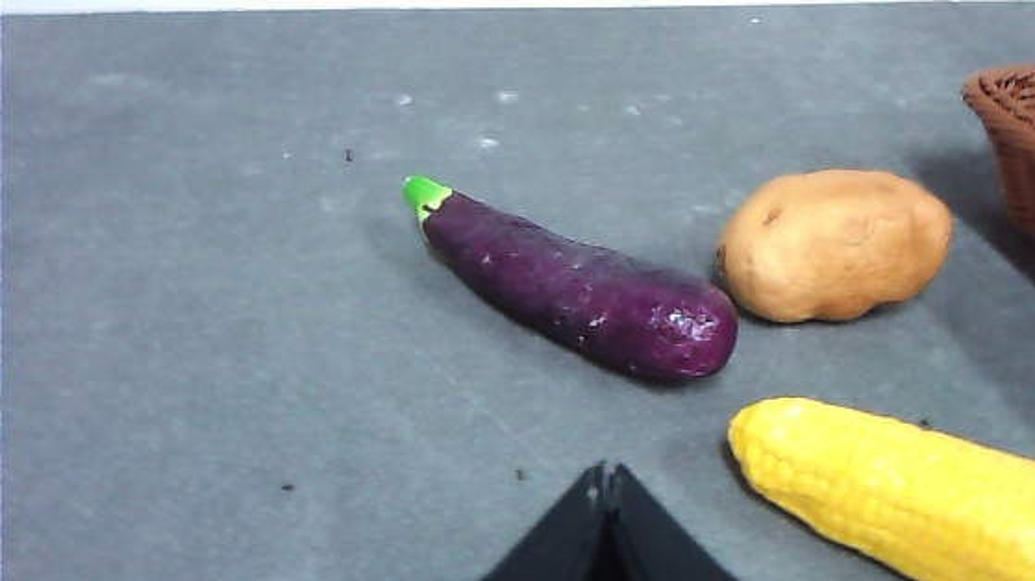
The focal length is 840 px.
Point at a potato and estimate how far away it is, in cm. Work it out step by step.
Location: (824, 243)
Endpoints: (719, 246), (948, 246)
Apparent size = 948 - 719 = 229 px
True size ≈ 9.0 cm
Distance from the camera = focal length · true size / apparent size = 840 · 9.0 / 229 = 33.0 cm
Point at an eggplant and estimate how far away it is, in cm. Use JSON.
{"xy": [656, 322], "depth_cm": 28.9}
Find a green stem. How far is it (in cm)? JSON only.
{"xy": [426, 193], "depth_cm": 36.5}
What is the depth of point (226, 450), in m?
0.276
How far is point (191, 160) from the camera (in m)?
0.441
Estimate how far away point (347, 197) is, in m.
0.417
